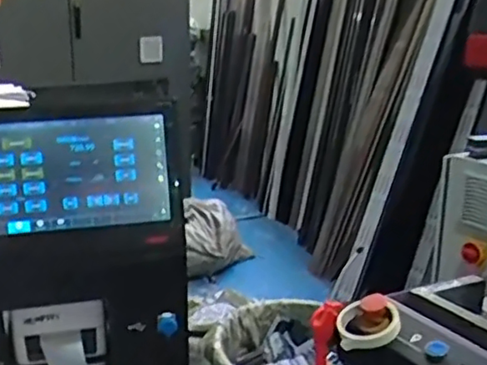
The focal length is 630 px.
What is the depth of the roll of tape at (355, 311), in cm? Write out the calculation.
Edges: (336, 324), (401, 324)
True span ≈ 9.9 cm
Apparent span = 401 − 336 = 65 px
Depth = focal length × true span / apparent span = 630 × 9.9 / 65 = 96.0 cm
